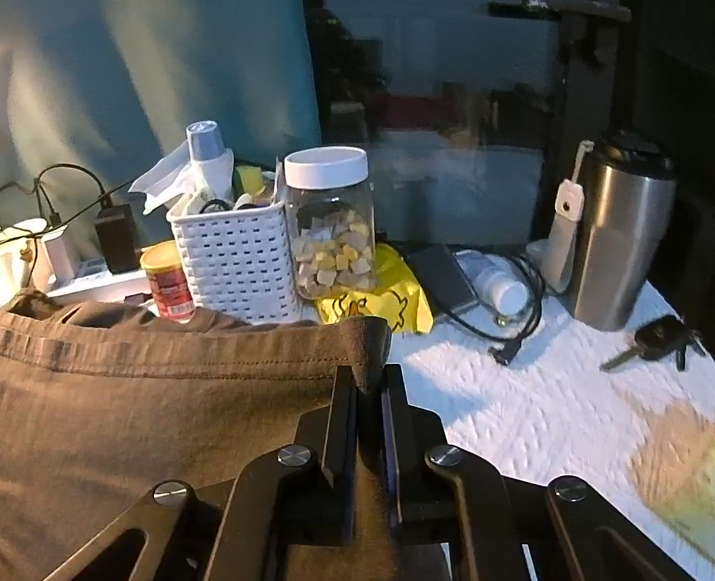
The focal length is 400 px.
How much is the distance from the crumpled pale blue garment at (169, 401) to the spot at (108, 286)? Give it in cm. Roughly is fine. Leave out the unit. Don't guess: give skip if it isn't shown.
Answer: skip
Camera-wise, the white basket or the spot at (325, 48), which is closer? Don't guess: give skip if it isn't shown.
Answer: white basket
Can you see a steel tumbler? True or false?
Answer: True
Tell me how far it is between the spot at (57, 236) and the garment at (109, 315). Give it in cm. Roughly is fine. Leave out the unit. Don't guess: give skip if it isn't shown.
Answer: 15
